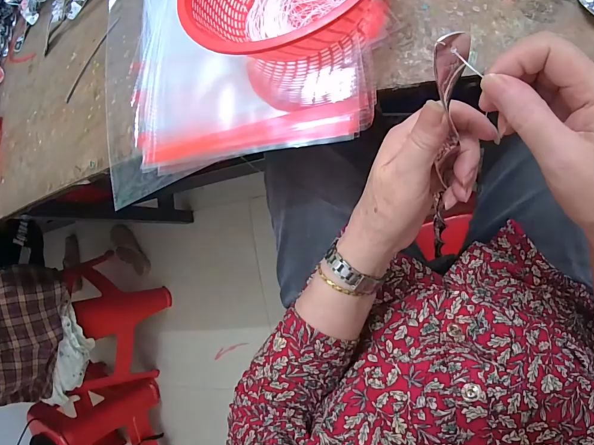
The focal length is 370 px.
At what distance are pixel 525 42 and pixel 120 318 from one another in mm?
1201

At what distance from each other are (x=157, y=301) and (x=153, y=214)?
0.287 meters

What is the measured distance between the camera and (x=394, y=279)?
376 mm

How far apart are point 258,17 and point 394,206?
238 mm

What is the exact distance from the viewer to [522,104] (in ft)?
0.480

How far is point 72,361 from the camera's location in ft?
2.705

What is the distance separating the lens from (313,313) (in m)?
0.292

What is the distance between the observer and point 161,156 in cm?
35.4

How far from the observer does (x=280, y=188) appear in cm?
41.9

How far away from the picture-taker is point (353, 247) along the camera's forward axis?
0.267m

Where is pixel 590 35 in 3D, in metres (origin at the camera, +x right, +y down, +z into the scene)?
(0.268, -0.186, 0.234)

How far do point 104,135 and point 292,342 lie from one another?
331 mm

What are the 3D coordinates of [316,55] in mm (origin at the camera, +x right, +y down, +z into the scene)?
(11, -153, 315)

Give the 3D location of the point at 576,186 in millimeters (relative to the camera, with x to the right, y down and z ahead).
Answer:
(133, -17, 140)

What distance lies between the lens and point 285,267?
1.431 feet

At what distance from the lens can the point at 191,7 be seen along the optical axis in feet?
0.920

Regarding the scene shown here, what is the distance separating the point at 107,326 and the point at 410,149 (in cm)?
110.3
